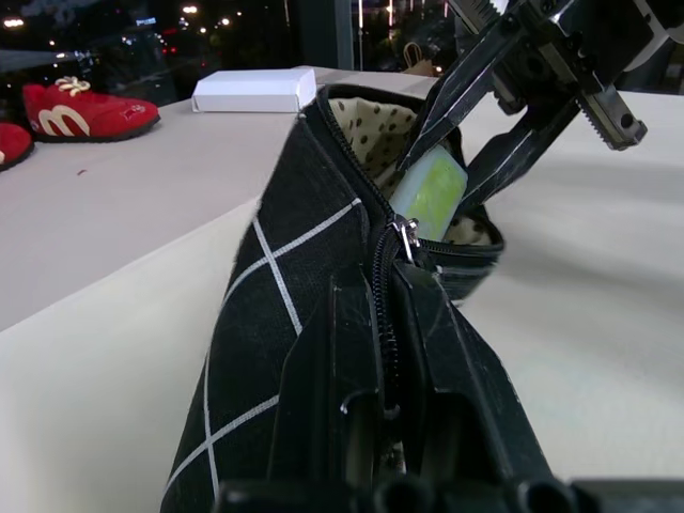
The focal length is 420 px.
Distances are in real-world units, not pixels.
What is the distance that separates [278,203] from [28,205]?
0.38 m

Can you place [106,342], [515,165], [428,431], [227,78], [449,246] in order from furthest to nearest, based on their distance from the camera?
[227,78]
[106,342]
[515,165]
[449,246]
[428,431]

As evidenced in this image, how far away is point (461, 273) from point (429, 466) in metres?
0.07

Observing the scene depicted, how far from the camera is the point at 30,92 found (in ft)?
1.78

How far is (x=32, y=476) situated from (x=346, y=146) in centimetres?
17.3

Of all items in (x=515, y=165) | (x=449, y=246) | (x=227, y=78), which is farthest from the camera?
(x=227, y=78)

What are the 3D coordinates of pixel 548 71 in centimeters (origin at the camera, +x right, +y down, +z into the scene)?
(8.1, -7.3, 16.5)

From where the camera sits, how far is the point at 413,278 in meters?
0.08

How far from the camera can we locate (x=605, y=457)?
0.15 metres

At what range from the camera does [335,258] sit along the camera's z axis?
112 millimetres

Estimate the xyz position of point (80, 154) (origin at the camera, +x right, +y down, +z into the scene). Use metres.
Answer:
(-0.316, -0.125, 0.509)

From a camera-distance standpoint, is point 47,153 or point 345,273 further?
point 47,153

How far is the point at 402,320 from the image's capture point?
74mm

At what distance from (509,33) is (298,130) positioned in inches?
3.55

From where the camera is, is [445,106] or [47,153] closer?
[445,106]

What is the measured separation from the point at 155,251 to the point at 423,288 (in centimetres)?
26.5

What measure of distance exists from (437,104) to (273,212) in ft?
0.23

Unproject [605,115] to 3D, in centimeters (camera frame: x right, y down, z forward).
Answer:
(10.6, -5.7, 16.8)

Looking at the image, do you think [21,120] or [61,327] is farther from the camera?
[21,120]

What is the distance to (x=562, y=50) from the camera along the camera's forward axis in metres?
0.16

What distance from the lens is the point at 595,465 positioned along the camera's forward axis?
0.503ft

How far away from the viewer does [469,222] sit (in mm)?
155

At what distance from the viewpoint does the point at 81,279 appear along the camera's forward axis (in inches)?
11.02
